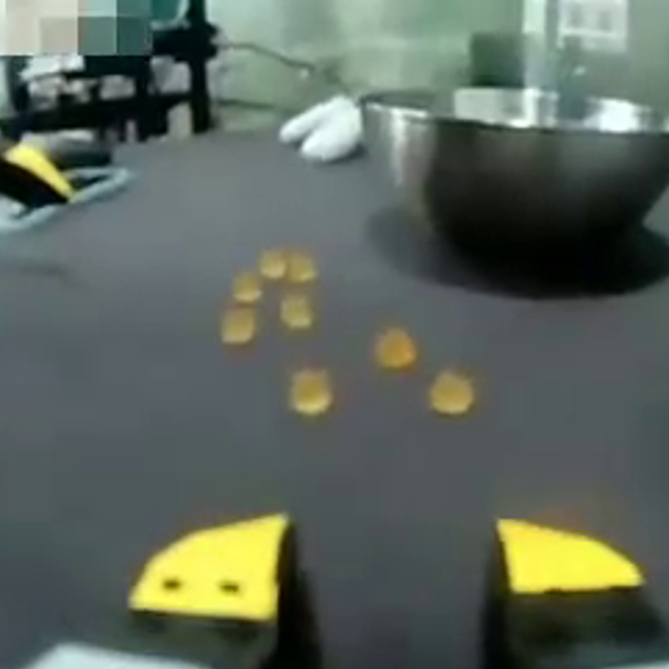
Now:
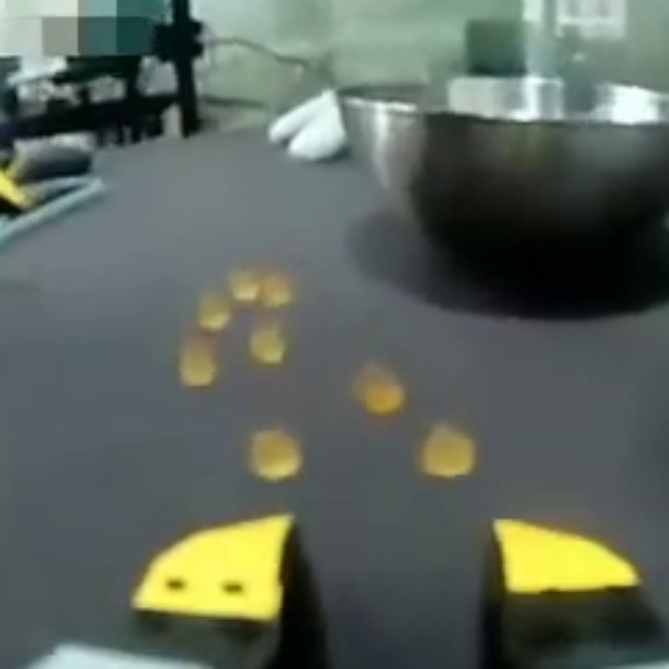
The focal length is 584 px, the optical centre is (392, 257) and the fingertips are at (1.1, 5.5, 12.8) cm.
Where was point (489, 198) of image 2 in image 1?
[495, 200]
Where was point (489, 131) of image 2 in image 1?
[493, 137]
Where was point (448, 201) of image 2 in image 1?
[457, 201]
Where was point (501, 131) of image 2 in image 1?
[503, 137]
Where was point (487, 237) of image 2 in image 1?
[492, 234]
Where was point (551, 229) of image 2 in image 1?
[547, 228]
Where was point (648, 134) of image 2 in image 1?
[628, 142]
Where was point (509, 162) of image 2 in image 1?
[510, 166]
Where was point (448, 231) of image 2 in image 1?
[456, 228]
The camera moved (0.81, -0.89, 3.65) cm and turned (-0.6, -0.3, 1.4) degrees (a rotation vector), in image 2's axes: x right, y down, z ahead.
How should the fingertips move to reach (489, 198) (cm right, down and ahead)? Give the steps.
Match in image 1: (495, 200)
Lens distortion: small
Corrected for the turn = (495, 200) rotated by (0.6, 0.3, -1.4) degrees = (497, 191)
Shift in x = 497 - 489 = 8 px, too small to triangulate
Depth ≈ 23.2 cm
Right of the camera = (x - centre x) · depth / focal length = (489 - 392) · 23.2 / 584 = 3.9 cm
Down from the camera = (y - centre y) · depth / focal length = (198 - 257) · 23.2 / 584 = -2.3 cm
From the fingertips = (right, down, depth) - fingertips = (3.9, -2.3, 23.2) - (1.1, 5.5, 12.8) = (2.8, -7.8, 10.4) cm
Would the fingertips close on that exact spot? no
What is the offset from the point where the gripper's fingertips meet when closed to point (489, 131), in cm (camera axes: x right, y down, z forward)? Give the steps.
Match in image 1: (493, 137)
Lens distortion: small
Corrected for the turn = (493, 137) rotated by (0.6, 0.3, -1.4) degrees = (493, 128)
Shift in x = 493 - 489 = 4 px, too small to triangulate
Depth ≈ 20.9 cm
Right of the camera ≈ 3.6 cm
Down from the camera ≈ -4.6 cm
From the fingertips = (right, down, depth) - fingertips = (3.6, -4.6, 20.9) - (1.1, 5.5, 12.8) = (2.5, -10.1, 8.1) cm
Would the fingertips close on that exact spot? no
